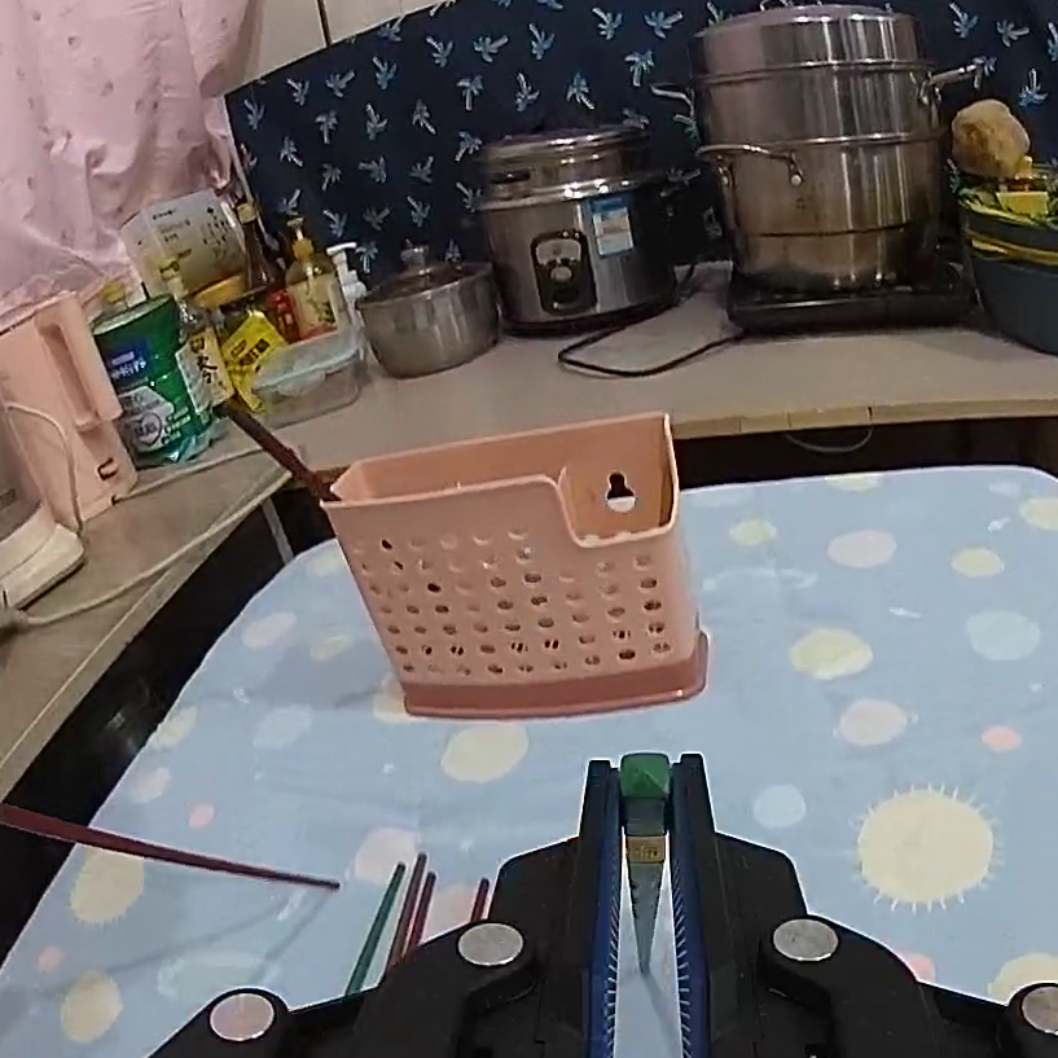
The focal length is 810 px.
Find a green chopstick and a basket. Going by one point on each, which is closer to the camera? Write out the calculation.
Green chopstick: pixel (371, 943), depth ≈ 33.6 cm
Basket: pixel (522, 575), depth ≈ 41.0 cm
Compare the depths: 33.6 < 41.0
Closer: green chopstick
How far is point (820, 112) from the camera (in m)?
0.71
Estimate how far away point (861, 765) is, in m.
0.38
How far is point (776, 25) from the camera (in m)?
0.67
